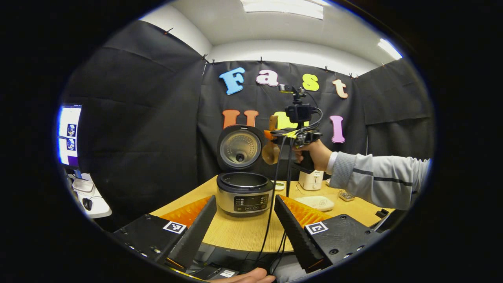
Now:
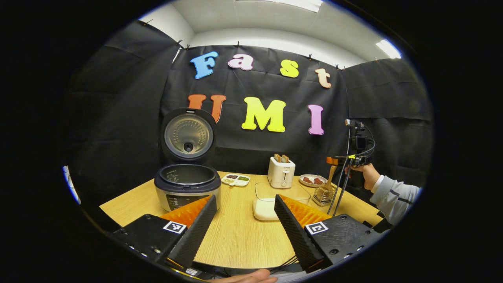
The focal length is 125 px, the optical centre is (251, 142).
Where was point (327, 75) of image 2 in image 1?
[344, 86]
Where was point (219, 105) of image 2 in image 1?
[252, 120]
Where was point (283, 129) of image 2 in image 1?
hidden
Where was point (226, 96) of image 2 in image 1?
[258, 112]
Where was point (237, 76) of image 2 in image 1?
[265, 92]
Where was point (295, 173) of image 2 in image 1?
[323, 177]
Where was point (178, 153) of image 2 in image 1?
[231, 163]
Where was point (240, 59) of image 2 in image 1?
[266, 75]
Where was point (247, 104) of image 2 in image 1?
[277, 118]
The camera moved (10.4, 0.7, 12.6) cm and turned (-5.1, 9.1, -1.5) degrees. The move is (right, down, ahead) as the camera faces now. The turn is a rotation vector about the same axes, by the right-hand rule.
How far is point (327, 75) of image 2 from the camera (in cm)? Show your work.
In image 1: (344, 86)
Lens distortion: too large to triangulate
Depth: about 98.7 cm
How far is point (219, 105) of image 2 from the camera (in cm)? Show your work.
In image 1: (252, 120)
Lens distortion: too large to triangulate
Depth: about 93.1 cm
